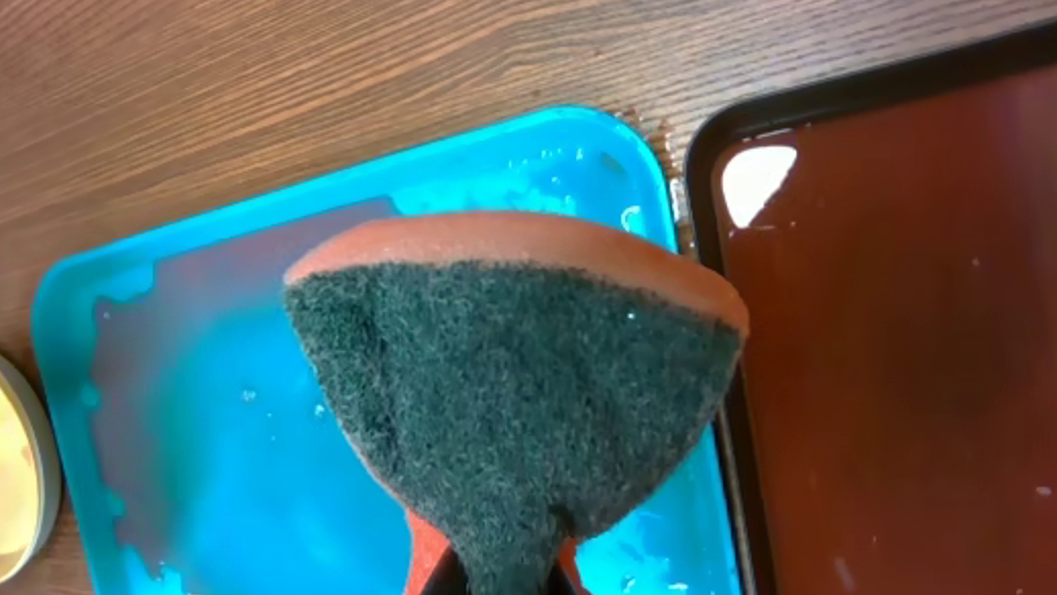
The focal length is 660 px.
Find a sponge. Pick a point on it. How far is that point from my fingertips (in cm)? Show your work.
Where the fingertips would meet: pixel (495, 584), depth: about 9.5 cm
Sponge: pixel (524, 343), depth: about 7.4 cm
Ahead = object depth - fingertip depth = 7.4 - 9.5 = -2.1 cm
Right of the fingertips: about 0.3 cm
Down from the fingertips: about -3.5 cm
Straight-line distance = sqrt(ahead^2 + right^2 + down^2) = sqrt((-2.1)^2 + 0.3^2 + (-3.5)^2) = 4.1 cm
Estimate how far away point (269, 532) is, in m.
0.40
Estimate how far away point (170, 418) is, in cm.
41.6
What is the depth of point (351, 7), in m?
0.34
